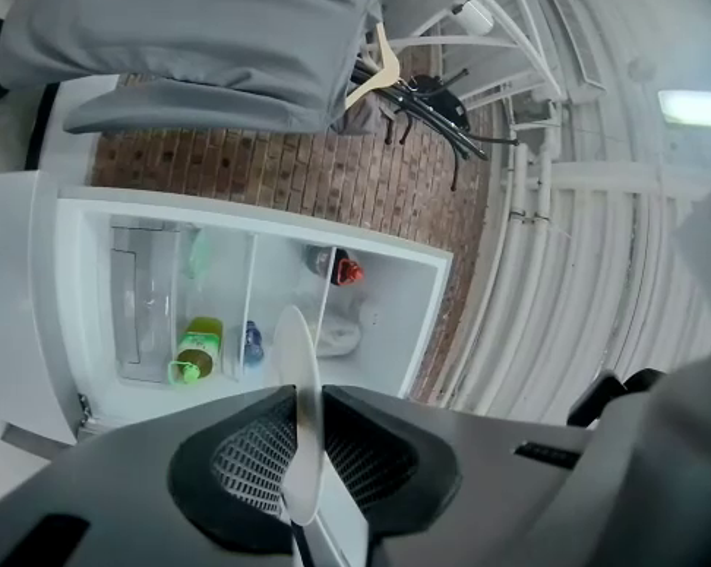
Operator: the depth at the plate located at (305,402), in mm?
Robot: approx. 104 mm
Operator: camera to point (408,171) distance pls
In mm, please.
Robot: approx. 1067 mm
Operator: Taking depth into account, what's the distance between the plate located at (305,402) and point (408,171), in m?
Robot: approx. 1.191 m
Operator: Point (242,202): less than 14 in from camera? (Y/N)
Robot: N
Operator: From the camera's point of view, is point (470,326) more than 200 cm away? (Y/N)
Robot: N
